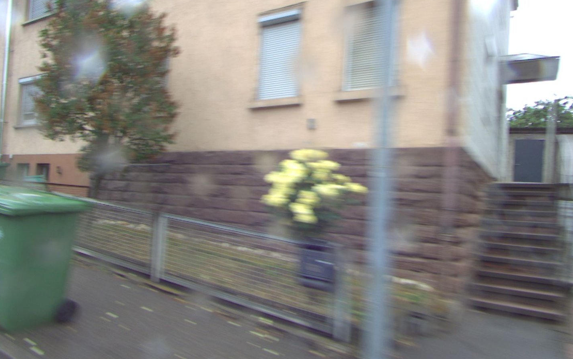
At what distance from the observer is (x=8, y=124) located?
460 inches

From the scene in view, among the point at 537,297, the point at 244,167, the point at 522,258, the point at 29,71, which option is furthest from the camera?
the point at 29,71

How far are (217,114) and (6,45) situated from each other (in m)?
8.89

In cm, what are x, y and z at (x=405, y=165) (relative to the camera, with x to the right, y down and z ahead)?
(165, -19, 546)

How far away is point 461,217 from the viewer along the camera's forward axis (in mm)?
5059

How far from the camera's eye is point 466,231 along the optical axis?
547 cm

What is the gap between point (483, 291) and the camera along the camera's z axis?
17.2 feet

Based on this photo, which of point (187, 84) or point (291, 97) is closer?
point (291, 97)

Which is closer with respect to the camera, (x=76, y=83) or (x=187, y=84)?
(x=76, y=83)

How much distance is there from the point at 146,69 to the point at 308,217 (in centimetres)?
379

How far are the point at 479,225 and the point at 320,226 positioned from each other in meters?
3.91

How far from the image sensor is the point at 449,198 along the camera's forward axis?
502 centimetres

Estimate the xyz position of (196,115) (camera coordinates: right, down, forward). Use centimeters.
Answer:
(-175, -120, 778)

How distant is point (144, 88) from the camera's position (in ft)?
22.0

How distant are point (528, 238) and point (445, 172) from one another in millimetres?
2015

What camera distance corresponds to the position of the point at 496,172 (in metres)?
9.68

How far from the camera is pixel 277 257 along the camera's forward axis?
20.8ft

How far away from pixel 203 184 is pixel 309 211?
407 centimetres

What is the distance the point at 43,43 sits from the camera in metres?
5.98

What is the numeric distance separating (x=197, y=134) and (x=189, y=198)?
3.93 feet

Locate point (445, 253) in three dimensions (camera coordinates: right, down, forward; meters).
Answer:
(2.04, 0.91, 4.99)

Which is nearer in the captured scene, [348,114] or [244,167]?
[348,114]

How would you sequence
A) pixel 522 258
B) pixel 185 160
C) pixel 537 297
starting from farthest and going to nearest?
pixel 185 160, pixel 522 258, pixel 537 297
